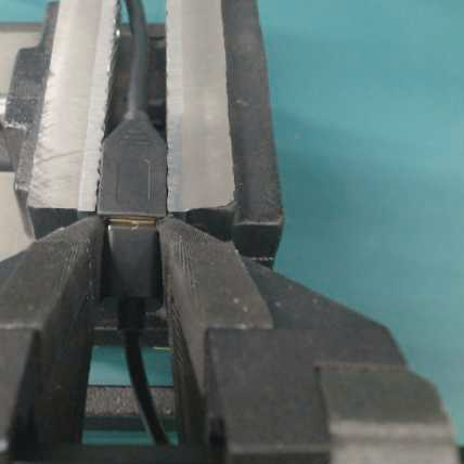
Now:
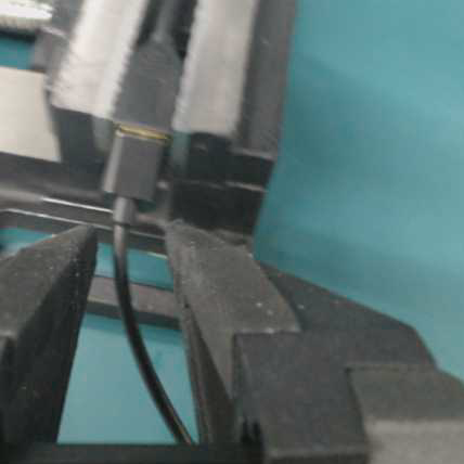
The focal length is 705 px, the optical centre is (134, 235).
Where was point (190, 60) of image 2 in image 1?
[171, 133]
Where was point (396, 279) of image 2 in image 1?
[428, 333]
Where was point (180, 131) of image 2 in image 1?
[176, 212]
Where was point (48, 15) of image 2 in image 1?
[6, 109]
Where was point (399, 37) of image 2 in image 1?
[366, 79]
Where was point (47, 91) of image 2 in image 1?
[20, 192]
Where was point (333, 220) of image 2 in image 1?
[346, 280]
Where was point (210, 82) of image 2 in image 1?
[198, 154]
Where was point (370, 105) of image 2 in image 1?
[354, 152]
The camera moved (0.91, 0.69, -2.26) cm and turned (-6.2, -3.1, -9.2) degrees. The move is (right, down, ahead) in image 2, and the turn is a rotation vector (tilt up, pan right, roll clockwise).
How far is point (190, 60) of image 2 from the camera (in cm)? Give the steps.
Same point in image 1: (171, 133)
Lens distortion: small
Without the rotation = (171, 133) rotated by (6.2, 3.1, 9.2) degrees = (233, 64)
Parallax in x = 233 − 190 = 43 px
Pixels from centre = 233 − 134 = 99 px
Depth = (focal length × move right − pixels from centre × move ahead) / parallax = (705 × 0.91 − 99 × (-2.26)) / 43 = (641.55 − (-223.74)) / 43 = 865.29 / 43 = 20.1 cm
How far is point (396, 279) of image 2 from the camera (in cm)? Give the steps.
Same point in image 1: (428, 333)
Lens distortion: small
Without the rotation = (428, 333) rotated by (6.2, 3.1, 9.2) degrees = (456, 307)
Parallax in x = 456 − 396 = 60 px
Pixels from centre = 456 − 134 = 322 px
Depth = (focal length × move right − pixels from centre × move ahead) / parallax = (705 × 0.91 − 322 × (-2.26)) / 60 = (641.55 − (-727.72)) / 60 = 1369.27 / 60 = 22.8 cm
